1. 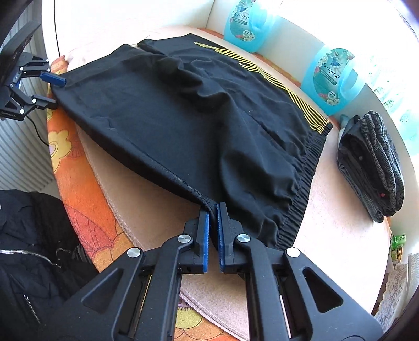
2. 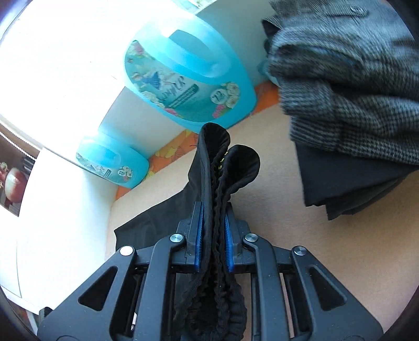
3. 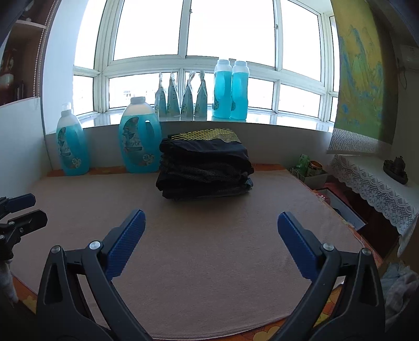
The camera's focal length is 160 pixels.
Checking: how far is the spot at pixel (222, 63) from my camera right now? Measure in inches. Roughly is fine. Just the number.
25
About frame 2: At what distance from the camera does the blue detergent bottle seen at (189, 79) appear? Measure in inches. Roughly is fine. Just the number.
8
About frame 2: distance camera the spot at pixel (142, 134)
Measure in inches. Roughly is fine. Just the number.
15
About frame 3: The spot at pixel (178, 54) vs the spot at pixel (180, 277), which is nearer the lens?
spot at pixel (180, 277)
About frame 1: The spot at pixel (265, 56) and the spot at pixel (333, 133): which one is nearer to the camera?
spot at pixel (333, 133)
